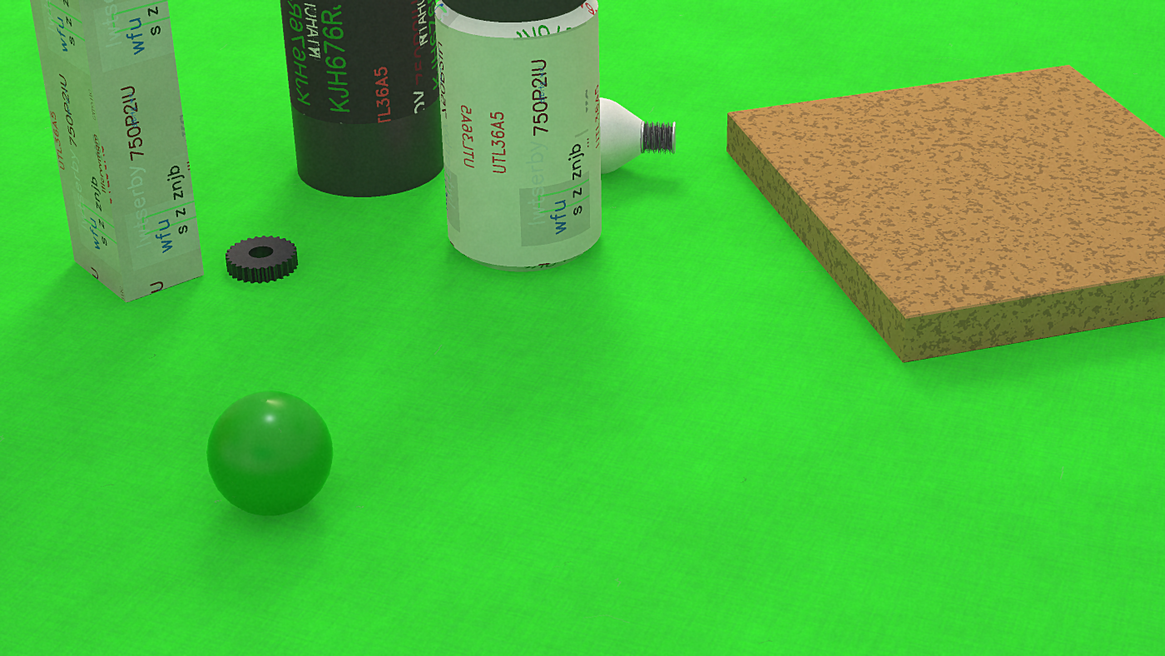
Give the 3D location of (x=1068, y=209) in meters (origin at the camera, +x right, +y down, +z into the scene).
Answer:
(0.224, -0.055, 0.900)

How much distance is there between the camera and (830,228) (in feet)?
2.916

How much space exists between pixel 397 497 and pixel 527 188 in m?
0.185

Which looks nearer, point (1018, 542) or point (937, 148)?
point (1018, 542)

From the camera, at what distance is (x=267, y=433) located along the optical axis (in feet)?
2.352

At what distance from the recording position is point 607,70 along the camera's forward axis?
43.68 inches

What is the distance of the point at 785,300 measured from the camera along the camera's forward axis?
2.883 feet

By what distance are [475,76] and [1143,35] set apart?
47.3 cm

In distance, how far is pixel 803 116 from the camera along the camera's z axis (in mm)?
995

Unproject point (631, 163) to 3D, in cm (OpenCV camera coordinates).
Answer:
(2.5, -8.4, 100.4)

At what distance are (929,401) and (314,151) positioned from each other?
34.4 cm

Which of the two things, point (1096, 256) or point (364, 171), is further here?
point (364, 171)

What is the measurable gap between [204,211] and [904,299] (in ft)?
1.160

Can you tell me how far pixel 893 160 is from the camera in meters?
0.948

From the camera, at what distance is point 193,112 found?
1.069 m

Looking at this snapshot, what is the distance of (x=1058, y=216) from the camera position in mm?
895

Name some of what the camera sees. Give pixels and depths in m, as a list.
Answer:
- ball (270, 453): 0.715 m
- box (971, 206): 0.905 m

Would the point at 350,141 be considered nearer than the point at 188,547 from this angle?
No
